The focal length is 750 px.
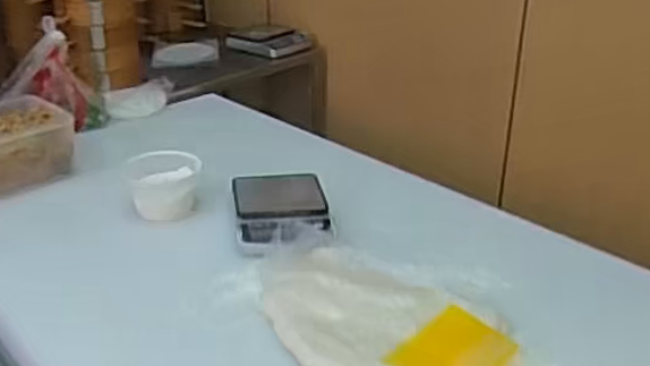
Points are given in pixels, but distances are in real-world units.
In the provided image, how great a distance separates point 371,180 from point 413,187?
0.073 m

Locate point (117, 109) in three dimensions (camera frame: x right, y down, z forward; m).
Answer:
(-0.491, -0.176, 1.733)

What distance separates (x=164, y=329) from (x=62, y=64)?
0.894 meters

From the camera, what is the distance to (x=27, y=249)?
1.198 meters

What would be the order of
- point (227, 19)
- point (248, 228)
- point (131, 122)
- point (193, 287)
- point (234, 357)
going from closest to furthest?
point (234, 357) < point (193, 287) < point (248, 228) < point (131, 122) < point (227, 19)

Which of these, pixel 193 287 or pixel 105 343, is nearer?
pixel 105 343

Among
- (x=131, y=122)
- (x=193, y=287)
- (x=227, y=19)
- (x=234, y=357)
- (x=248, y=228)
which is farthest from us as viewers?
(x=227, y=19)

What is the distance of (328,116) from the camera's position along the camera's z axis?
7.305ft

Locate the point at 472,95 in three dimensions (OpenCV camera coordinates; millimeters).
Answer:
(330, -198, 1857)

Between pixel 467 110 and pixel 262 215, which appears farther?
pixel 467 110

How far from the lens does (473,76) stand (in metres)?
1.841

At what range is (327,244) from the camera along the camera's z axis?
1146mm

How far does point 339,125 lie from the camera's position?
2.212 metres

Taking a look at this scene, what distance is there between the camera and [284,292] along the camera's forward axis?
3.304ft

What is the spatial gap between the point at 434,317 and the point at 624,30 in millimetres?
874

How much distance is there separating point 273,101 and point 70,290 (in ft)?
4.559

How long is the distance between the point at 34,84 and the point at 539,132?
3.655ft

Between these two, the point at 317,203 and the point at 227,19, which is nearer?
the point at 317,203

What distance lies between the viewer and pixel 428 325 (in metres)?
0.926

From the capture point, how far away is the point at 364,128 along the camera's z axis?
84.85 inches

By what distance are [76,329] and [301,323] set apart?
320 mm

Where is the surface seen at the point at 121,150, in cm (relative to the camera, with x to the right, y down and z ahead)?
(-44.4, -7.3, 159.8)

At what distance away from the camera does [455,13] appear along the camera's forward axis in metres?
1.841
